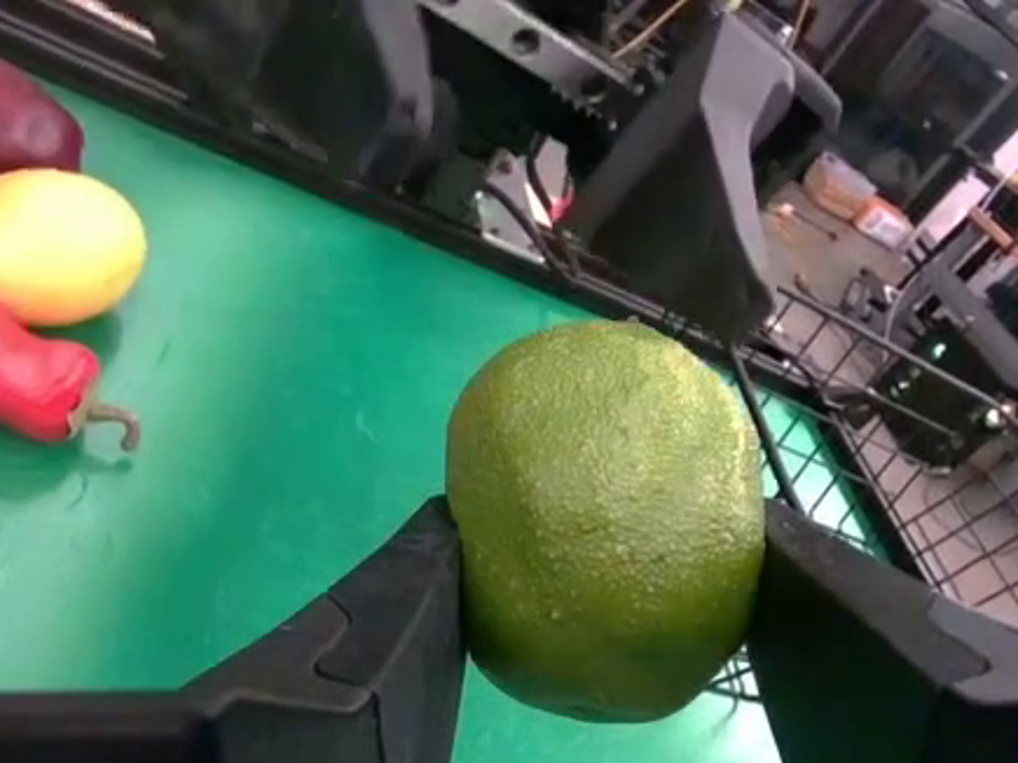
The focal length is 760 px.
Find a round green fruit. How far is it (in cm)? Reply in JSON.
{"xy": [607, 518], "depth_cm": 8.7}
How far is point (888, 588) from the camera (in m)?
0.079
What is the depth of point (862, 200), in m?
4.904
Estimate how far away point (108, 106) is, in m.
0.423
